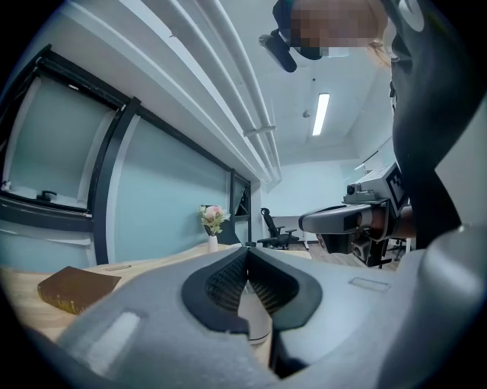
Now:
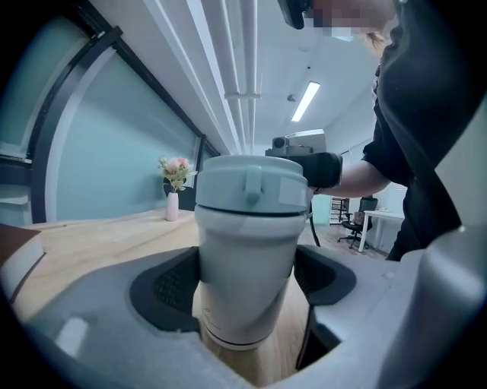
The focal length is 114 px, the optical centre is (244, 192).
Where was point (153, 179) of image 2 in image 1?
[194, 217]
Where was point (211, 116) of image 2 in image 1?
[236, 154]
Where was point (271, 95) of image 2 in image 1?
[286, 116]
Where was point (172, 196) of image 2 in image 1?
[212, 238]
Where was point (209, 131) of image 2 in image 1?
[237, 165]
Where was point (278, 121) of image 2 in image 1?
[300, 139]
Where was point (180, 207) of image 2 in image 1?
[219, 243]
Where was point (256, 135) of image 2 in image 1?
[281, 158]
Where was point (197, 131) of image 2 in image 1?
[226, 167]
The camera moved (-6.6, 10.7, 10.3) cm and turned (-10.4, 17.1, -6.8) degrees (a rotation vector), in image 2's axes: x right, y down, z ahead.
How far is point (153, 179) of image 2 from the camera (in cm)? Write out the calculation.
Same point in image 1: (194, 217)
Lens distortion: too large to triangulate
Depth ≈ 92.7 cm
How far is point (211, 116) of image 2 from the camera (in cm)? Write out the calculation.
Same point in image 1: (236, 154)
Lens distortion: too large to triangulate
Depth ≈ 129.2 cm
